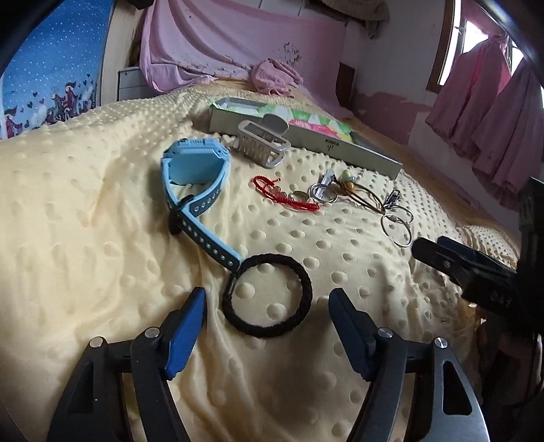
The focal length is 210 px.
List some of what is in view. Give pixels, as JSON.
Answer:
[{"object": "black braided hair-tie ring", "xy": [267, 295]}]

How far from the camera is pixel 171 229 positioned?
0.410ft

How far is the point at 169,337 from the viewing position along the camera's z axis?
0.069 m

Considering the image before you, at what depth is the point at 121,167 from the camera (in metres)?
0.136

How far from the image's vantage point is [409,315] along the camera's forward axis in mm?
129

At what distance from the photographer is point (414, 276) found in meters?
0.172

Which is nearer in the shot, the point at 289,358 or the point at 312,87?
the point at 289,358

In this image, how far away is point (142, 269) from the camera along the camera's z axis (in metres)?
0.108

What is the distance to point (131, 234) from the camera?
4.43 inches

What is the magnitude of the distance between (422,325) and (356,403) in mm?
90

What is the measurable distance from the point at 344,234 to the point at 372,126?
67.46 inches

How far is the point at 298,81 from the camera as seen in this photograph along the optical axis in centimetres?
113.6

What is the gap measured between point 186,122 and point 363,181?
0.262 meters

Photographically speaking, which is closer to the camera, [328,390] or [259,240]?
[328,390]

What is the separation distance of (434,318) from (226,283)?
0.176 metres

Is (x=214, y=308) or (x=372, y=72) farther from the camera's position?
(x=372, y=72)

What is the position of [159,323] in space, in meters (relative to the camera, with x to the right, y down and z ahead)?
(-0.058, 0.046, 0.094)

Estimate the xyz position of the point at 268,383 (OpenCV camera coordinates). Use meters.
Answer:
(0.000, 0.072, 0.085)
